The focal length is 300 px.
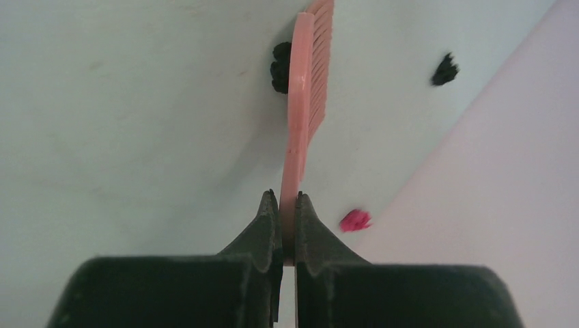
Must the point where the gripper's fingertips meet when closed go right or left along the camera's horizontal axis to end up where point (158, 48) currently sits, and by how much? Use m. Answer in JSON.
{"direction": "left", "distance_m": 0.075}

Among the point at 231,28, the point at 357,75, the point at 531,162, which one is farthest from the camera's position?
the point at 531,162

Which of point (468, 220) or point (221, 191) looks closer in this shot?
point (221, 191)

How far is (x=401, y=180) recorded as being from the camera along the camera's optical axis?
1.834 ft

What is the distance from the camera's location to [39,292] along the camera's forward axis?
0.677 ft

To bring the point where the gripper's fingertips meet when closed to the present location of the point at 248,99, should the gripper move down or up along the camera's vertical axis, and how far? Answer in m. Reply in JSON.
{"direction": "up", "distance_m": 0.067}

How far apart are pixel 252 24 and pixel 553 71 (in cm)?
59.5

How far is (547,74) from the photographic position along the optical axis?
0.523m

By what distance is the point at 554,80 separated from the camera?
0.515m

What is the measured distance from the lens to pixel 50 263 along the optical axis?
199 mm

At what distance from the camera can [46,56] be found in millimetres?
139

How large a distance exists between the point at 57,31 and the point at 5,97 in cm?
4.0

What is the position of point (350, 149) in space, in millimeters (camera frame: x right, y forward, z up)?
(73, 370, 19)

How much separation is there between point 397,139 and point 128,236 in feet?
1.209

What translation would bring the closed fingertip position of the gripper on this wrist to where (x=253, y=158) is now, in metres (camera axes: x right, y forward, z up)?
(-0.033, 0.119, 0.022)

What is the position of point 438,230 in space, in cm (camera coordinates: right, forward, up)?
(26.5, 53.1, -12.0)

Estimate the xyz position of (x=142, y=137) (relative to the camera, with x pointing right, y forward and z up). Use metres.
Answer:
(-0.098, 0.191, 0.017)

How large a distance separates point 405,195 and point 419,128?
0.517 feet

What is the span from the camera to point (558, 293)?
43.0cm

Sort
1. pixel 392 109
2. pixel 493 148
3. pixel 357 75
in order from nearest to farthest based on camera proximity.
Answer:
pixel 357 75, pixel 392 109, pixel 493 148

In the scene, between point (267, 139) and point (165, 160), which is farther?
point (267, 139)

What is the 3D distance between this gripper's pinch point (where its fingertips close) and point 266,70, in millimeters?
116

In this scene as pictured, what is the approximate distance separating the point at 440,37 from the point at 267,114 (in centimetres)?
25.6

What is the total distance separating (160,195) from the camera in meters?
0.226

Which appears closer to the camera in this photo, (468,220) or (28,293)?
(28,293)

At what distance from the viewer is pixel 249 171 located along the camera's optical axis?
0.900ft

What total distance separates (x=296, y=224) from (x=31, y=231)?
182 mm
